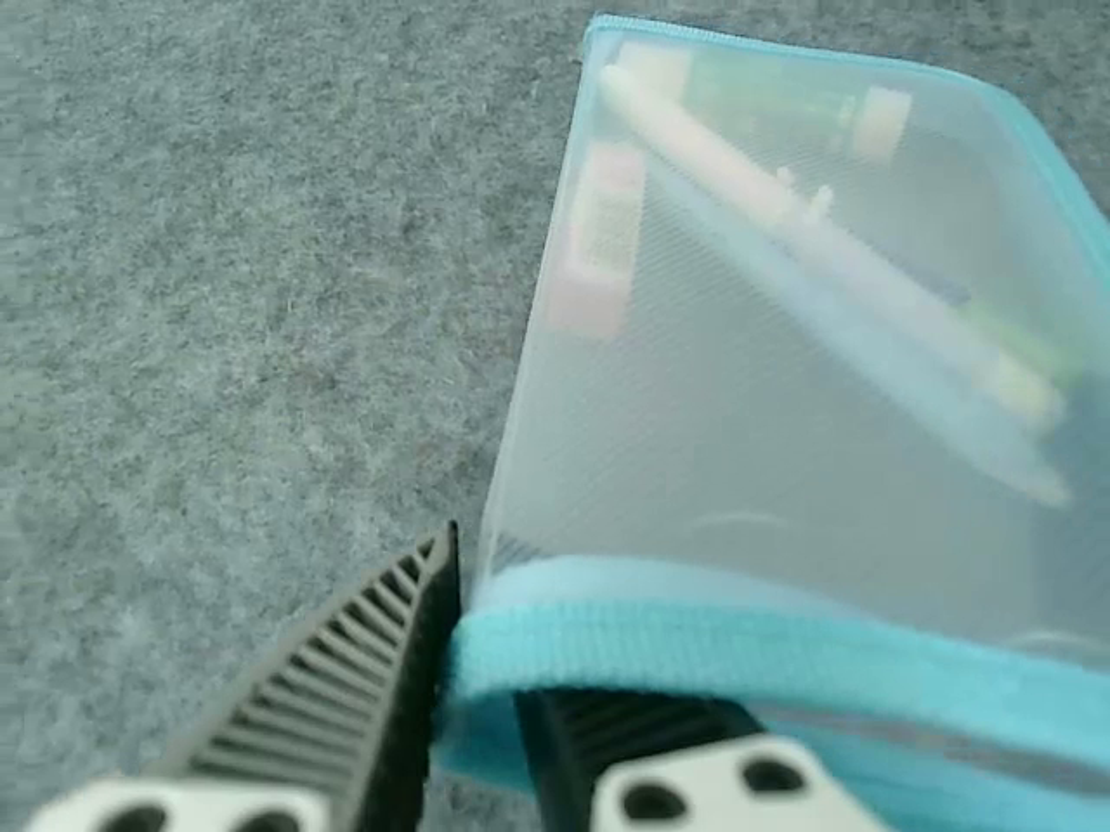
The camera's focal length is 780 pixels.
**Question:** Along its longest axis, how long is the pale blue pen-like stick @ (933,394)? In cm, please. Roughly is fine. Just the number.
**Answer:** 12

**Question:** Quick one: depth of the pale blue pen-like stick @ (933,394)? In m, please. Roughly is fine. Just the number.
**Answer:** 0.17

